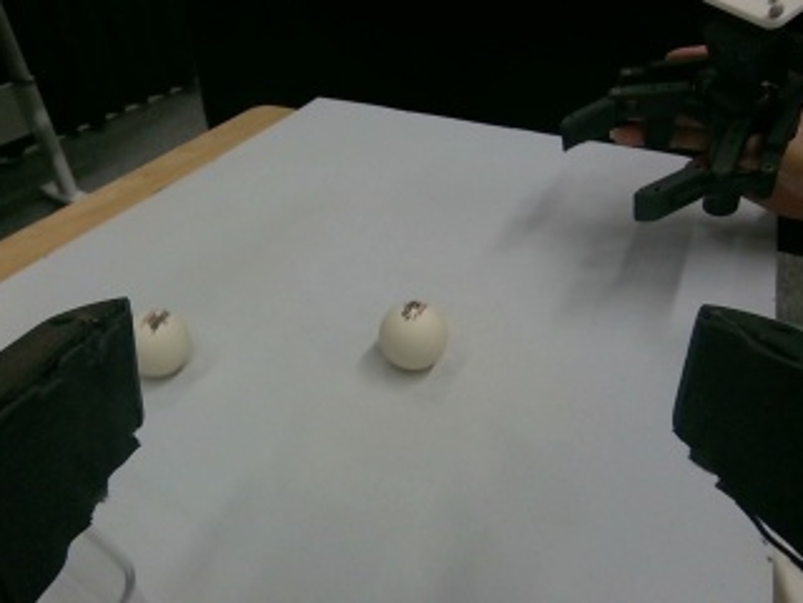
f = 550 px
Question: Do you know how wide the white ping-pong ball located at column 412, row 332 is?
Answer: 37 millimetres

